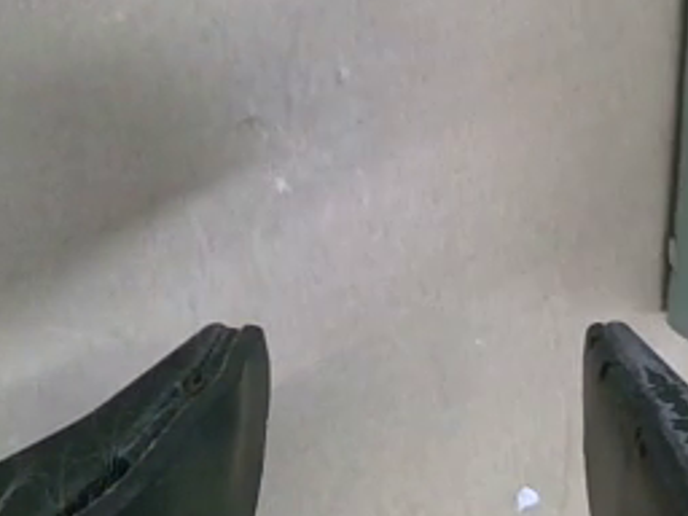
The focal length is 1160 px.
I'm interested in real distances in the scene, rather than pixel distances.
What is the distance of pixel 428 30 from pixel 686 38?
62 millimetres

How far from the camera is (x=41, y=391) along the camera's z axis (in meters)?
0.177

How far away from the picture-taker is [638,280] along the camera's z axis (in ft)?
0.771

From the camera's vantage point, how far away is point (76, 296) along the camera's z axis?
0.176 meters

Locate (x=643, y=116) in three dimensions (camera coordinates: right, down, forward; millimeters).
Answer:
(59, -28, 222)

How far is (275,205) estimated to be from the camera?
187mm

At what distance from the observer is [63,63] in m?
0.164

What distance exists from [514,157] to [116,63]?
7.6 centimetres

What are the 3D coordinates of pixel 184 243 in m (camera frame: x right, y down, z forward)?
(-0.024, -0.003, 0.182)

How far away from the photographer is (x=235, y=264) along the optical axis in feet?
0.613

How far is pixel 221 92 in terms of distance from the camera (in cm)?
17.7

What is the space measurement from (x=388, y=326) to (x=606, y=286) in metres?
0.052

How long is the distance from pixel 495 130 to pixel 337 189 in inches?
1.30

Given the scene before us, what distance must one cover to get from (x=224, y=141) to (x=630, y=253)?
9.4 centimetres

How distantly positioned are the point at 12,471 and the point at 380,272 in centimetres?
10.9

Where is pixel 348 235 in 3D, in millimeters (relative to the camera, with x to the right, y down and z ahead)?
(1, -4, 196)

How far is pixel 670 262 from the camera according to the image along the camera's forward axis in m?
0.237

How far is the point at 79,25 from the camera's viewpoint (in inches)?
6.43
